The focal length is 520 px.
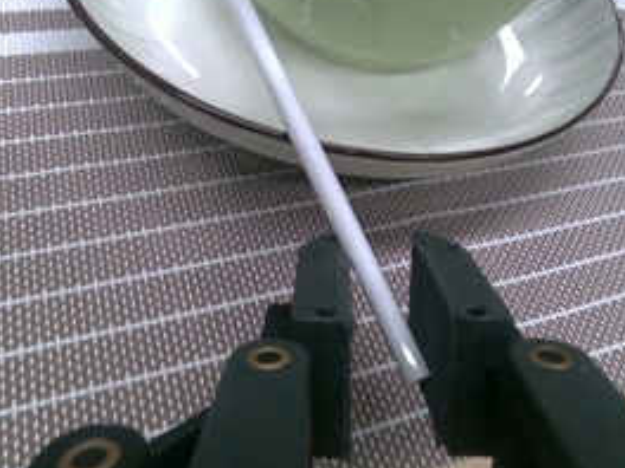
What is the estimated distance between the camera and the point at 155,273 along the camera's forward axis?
0.424ft

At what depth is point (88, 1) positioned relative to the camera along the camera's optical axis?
13.8 centimetres

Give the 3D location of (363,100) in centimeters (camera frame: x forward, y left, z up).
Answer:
(16.4, -1.6, 4.2)

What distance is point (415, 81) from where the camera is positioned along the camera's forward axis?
0.170m

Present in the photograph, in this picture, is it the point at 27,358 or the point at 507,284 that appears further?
the point at 507,284

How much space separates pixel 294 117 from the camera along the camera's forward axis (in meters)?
0.096

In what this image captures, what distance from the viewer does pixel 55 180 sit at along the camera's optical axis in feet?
0.460

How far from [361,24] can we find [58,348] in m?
0.113

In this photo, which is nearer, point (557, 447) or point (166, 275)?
point (557, 447)

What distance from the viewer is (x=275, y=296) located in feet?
0.427

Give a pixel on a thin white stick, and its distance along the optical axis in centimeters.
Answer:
(297, 119), 9.5 centimeters

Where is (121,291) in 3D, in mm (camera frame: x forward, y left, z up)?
(125, 46, -14)

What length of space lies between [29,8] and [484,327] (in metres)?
0.183

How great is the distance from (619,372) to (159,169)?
0.136m

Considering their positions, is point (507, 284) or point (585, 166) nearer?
point (507, 284)

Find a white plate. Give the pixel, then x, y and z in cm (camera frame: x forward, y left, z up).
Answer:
[536,95], at (16.7, -7.3, 4.5)

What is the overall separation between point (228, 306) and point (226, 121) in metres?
0.044

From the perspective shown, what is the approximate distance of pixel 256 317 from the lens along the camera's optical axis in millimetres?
126

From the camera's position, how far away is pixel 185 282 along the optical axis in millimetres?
129
